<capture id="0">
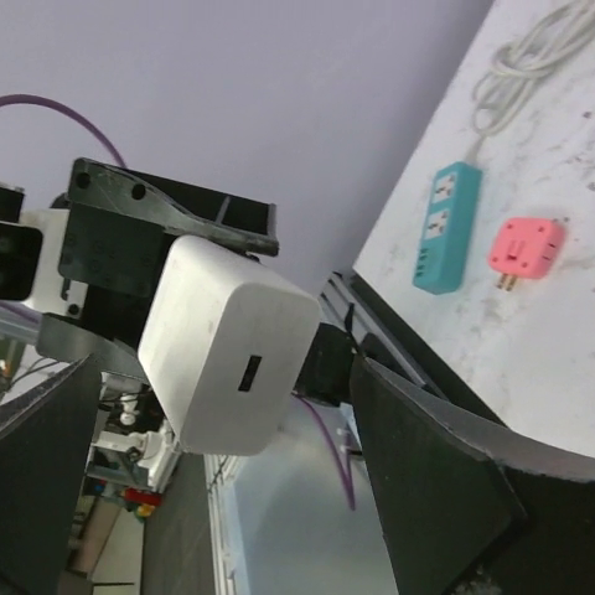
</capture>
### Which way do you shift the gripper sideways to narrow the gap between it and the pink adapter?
right

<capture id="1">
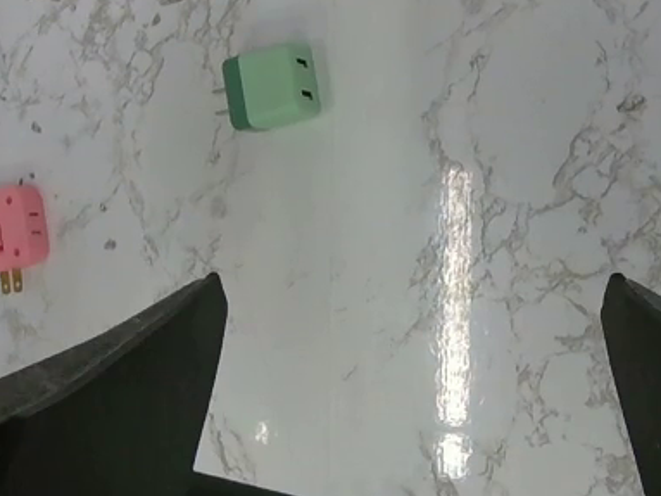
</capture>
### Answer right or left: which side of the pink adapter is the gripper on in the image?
right

